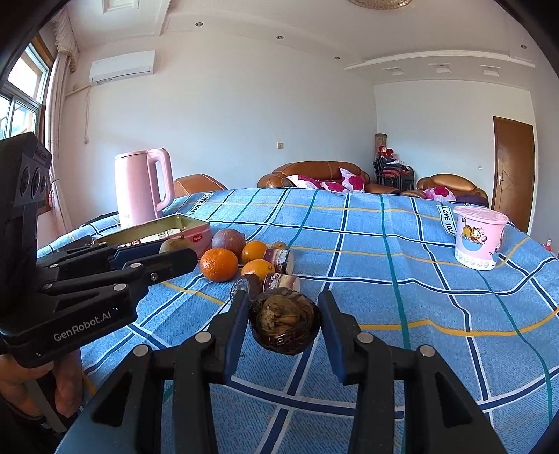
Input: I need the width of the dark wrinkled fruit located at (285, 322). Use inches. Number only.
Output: 1.5
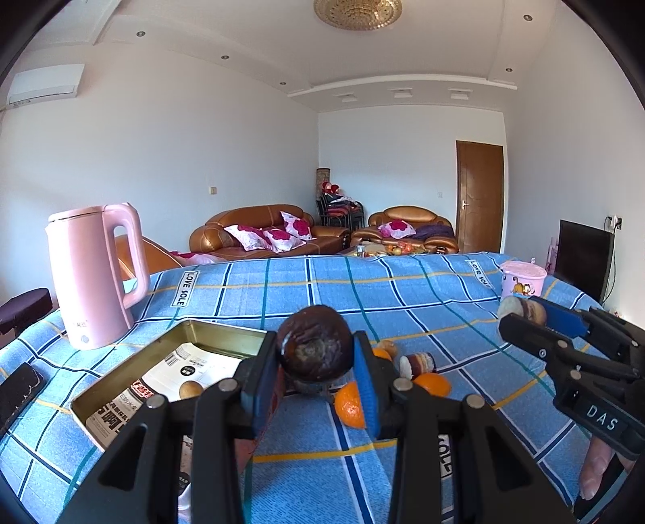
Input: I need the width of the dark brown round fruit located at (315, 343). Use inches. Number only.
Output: 1.3
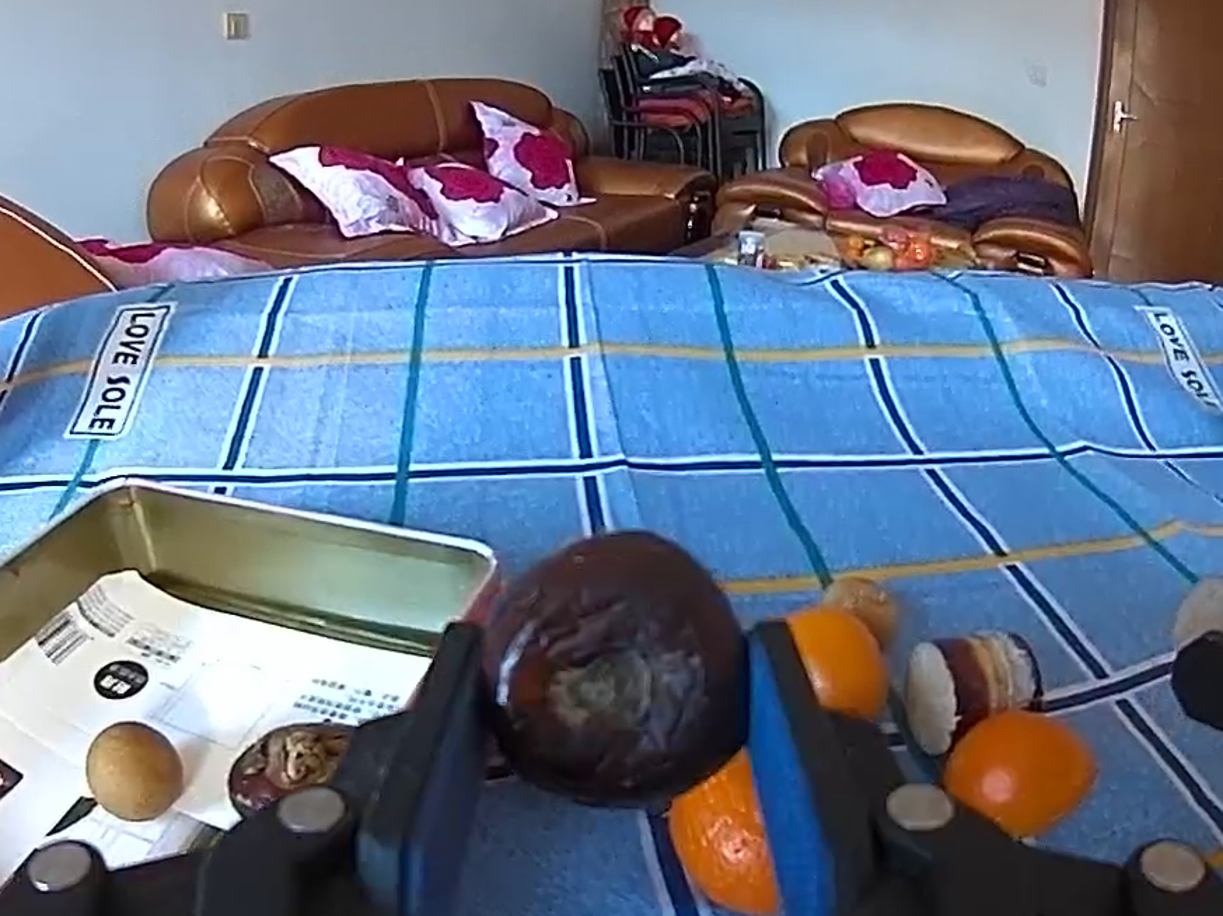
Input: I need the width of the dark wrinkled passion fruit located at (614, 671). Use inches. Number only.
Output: 1.3
